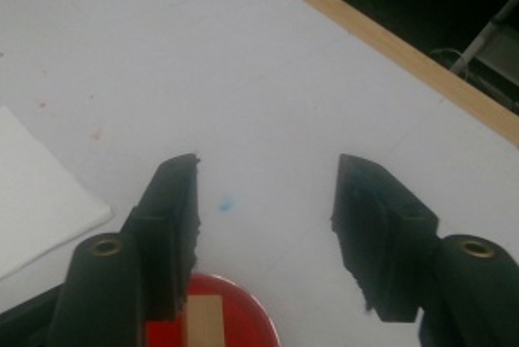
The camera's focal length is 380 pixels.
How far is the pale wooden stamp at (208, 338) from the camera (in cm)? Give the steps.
Physical size ≈ 1.5 cm
Edges: (185, 338), (223, 338)
Size in the image = 223 − 185 = 38 px
Distance from the camera = focal length × physical size / size in the image = 380 × 1.5 / 38 = 15.0 cm
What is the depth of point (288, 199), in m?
0.247
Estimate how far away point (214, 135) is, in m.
0.267
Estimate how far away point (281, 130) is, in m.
0.287
